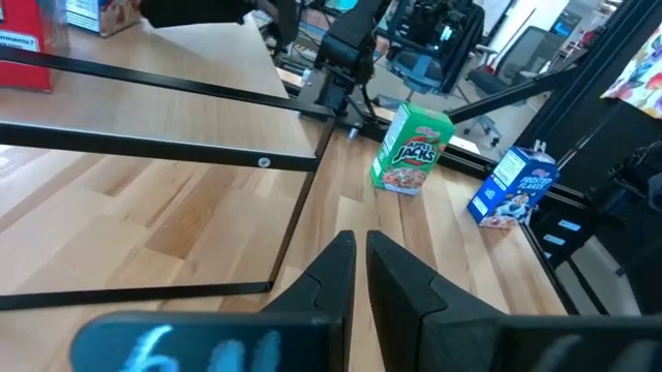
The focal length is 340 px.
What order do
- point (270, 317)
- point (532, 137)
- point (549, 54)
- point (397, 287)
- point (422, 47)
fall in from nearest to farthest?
point (270, 317), point (397, 287), point (532, 137), point (422, 47), point (549, 54)

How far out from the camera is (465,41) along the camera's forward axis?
2467 millimetres

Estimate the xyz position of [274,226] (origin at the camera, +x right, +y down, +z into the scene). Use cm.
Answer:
(-6.4, 4.2, 36.8)

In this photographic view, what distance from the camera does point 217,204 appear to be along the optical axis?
365mm

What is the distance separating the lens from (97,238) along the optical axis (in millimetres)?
284

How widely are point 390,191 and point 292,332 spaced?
48.0 centimetres

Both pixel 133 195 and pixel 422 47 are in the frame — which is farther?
pixel 422 47

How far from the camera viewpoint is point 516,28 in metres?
3.65

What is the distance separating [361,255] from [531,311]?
397 millimetres

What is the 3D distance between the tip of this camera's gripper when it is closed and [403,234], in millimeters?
339

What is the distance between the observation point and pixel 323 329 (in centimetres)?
3.5

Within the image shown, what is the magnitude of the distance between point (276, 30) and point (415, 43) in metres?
1.76

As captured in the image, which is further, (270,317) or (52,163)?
(52,163)

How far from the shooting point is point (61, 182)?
0.32 meters

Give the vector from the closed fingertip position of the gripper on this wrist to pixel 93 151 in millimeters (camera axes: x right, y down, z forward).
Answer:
(-133, -38, 61)

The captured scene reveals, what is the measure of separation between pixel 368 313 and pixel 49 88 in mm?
292

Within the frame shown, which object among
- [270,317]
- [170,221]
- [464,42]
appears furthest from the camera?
[464,42]

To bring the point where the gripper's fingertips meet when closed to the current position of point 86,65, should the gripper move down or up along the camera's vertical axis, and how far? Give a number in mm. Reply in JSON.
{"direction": "up", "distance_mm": 74}

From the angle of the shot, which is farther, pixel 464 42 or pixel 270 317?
pixel 464 42

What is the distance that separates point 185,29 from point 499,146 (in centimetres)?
372.9

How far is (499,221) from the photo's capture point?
0.52 meters

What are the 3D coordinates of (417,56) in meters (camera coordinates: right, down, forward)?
(0.684, -1.083, 2.725)

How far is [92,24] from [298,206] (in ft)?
0.65

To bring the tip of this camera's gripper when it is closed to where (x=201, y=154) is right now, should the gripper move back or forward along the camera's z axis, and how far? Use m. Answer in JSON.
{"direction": "forward", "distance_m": 0.080}

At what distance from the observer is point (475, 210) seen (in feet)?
1.72

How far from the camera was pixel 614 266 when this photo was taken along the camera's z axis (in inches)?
91.23

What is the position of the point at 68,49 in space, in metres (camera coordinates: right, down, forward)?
(-0.170, -0.090, 0.213)
